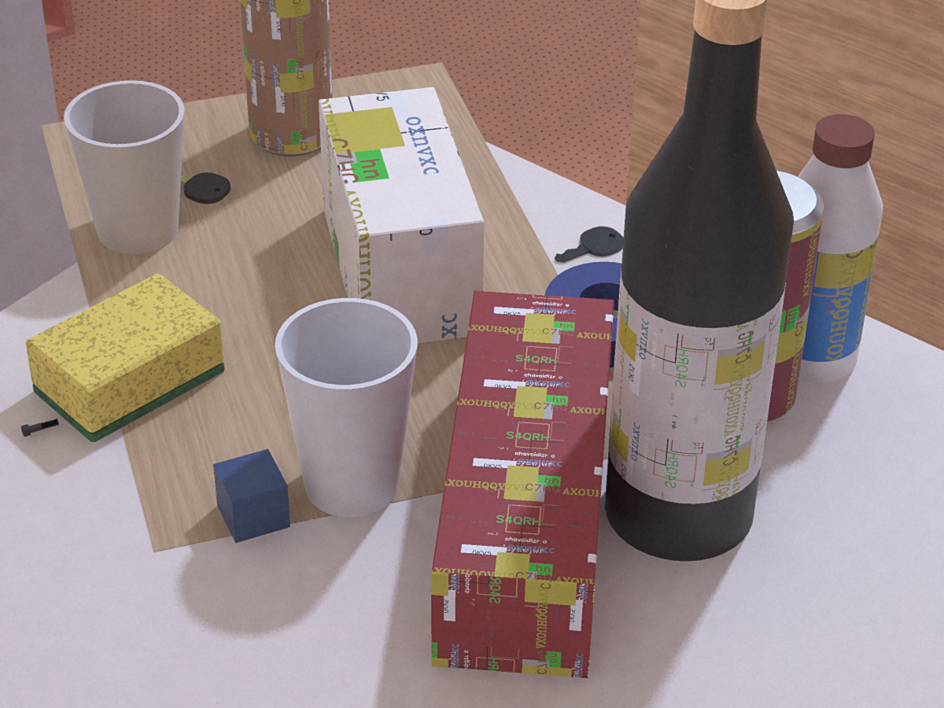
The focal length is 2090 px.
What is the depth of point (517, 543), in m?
0.953
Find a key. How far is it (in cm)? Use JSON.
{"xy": [205, 187], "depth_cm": 126.5}
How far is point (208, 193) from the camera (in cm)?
126.0
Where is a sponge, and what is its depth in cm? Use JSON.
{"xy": [125, 356], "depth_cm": 109.2}
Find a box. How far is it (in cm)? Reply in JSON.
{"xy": [523, 488], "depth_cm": 98.1}
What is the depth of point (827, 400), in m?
1.128
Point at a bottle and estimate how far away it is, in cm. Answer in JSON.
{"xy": [841, 245], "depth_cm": 107.8}
